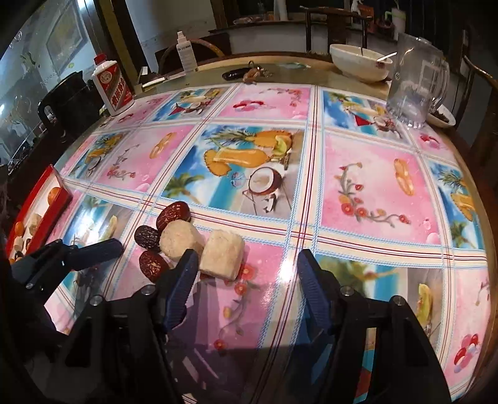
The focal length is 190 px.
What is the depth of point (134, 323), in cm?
5.2
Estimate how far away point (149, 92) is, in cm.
42.4
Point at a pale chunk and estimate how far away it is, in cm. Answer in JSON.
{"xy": [223, 250], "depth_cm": 11.4}
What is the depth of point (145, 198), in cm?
18.1
